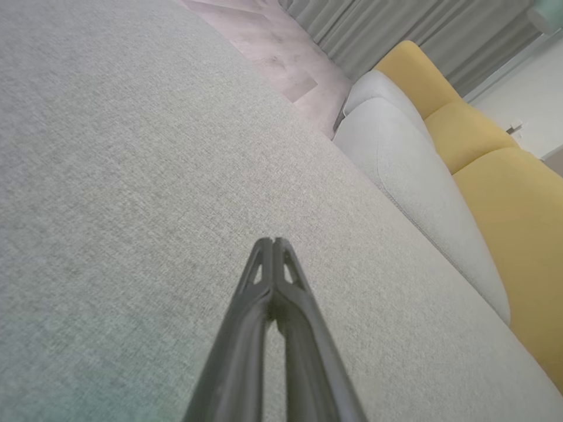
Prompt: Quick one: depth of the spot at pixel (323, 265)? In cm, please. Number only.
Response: 20.5

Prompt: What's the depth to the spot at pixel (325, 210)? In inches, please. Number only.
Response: 9.9

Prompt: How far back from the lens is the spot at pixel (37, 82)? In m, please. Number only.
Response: 0.145

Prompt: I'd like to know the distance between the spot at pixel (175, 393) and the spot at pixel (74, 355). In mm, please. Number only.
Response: 40

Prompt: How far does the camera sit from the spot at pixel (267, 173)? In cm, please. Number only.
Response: 22.8

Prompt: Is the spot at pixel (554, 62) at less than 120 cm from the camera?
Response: No

